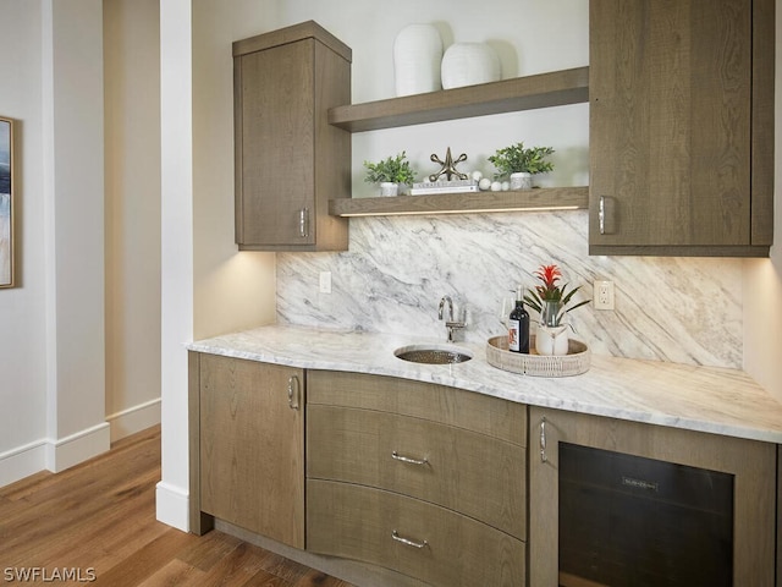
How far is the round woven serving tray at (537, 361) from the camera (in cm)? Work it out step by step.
Edges: (485, 352), (590, 360)
Real span ≈ 37.5 cm
Span in pixels = sqrt((590 - 485)^2 + (360 - 352)^2) = 105 px
Focal length ≈ 460 px
Depth = focal length * real span / span in pixels = 460 * 37.5 / 105 = 164.3 cm
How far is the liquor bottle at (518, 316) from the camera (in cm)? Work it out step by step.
Edges: (518, 287), (518, 353)
Real span ≈ 24.6 cm
Span in pixels = 353 - 287 = 66 px
Depth = focal length * real span / span in pixels = 460 * 24.6 / 66 = 171.5 cm
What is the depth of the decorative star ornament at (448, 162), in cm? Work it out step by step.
Edges: (429, 159), (467, 159)
Real span ≈ 17.2 cm
Span in pixels = 467 - 429 = 38 px
Depth = focal length * real span / span in pixels = 460 * 17.2 / 38 = 208.2 cm
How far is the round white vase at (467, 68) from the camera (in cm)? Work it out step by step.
Edges: (440, 65), (501, 65)
Real span ≈ 26.3 cm
Span in pixels = 501 - 440 = 61 px
Depth = focal length * real span / span in pixels = 460 * 26.3 / 61 = 198.3 cm
